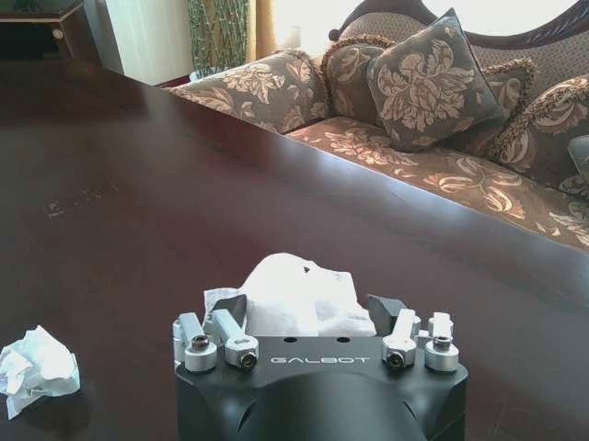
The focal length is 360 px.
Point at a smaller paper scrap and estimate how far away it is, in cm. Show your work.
Location: (35, 366)
Edge pixels: (21, 339), (45, 396)
Size in the image = sqrt((45 - 21)^2 + (396 - 339)^2) = 62 px
Real size ≈ 3.2 cm
Depth = focal length * real size / size in the image = 360 * 3.2 / 62 = 18.6 cm
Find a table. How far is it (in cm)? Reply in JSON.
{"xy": [138, 183], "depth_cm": 34.7}
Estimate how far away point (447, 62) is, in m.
1.084
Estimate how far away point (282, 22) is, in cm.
239.3
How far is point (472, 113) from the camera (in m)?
1.074
